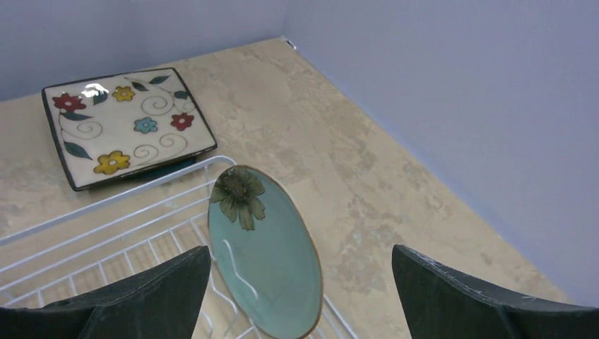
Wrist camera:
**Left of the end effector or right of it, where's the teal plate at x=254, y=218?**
Left.

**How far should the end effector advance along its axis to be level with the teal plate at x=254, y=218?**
14.3 cm.

